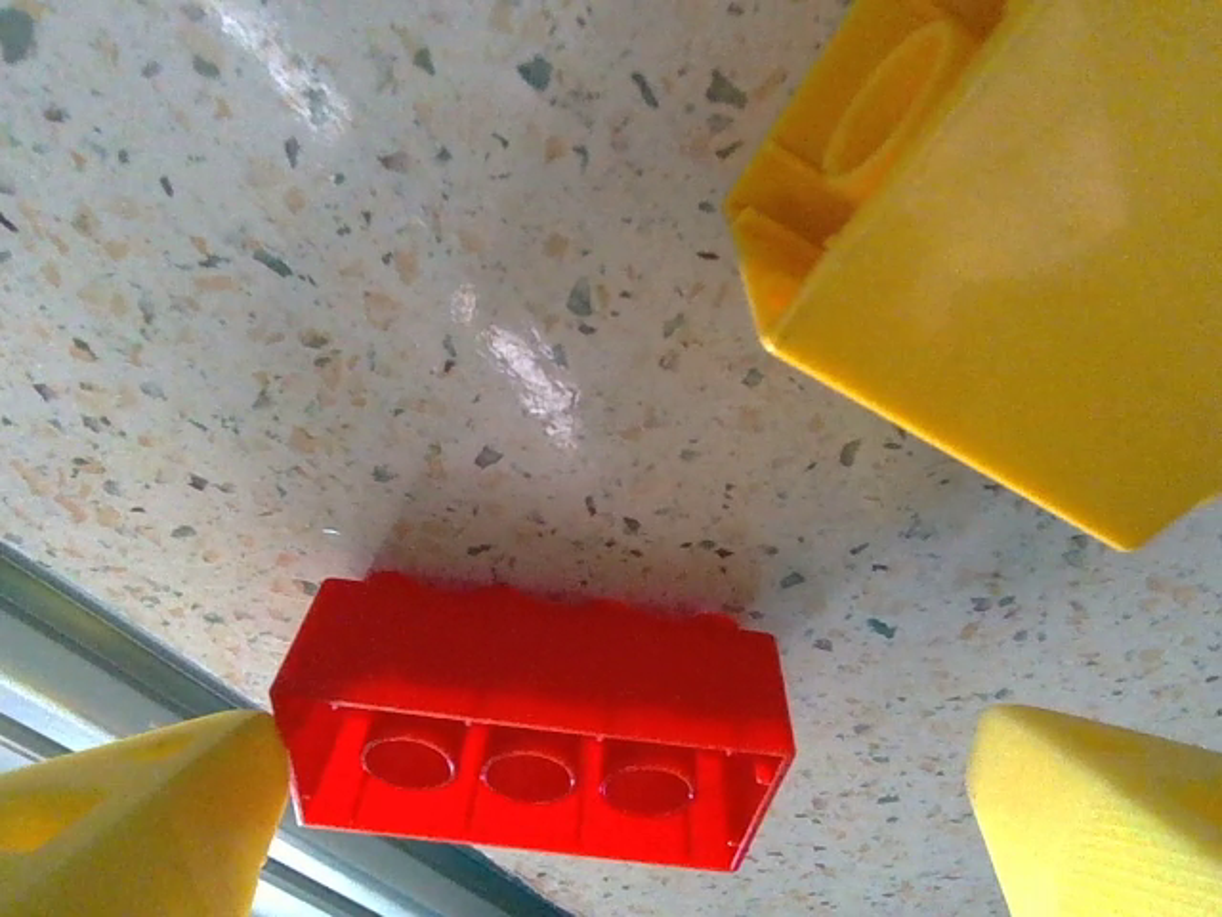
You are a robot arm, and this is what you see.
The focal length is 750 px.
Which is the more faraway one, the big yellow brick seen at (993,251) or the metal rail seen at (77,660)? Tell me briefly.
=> The metal rail is further away.
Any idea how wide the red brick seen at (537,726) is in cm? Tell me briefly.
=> Close to 3.6 cm.
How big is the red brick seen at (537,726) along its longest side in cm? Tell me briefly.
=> It's about 6.3 cm long.
